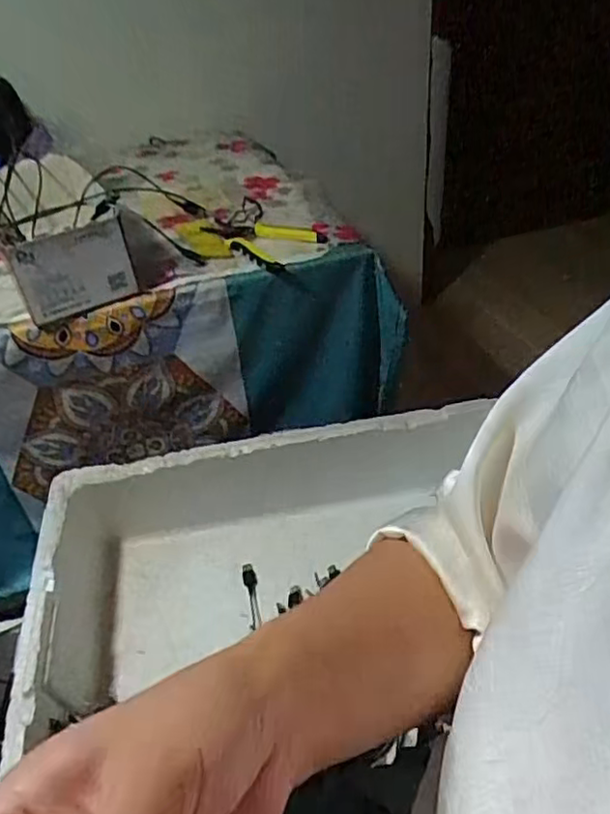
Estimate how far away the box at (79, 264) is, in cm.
70.7
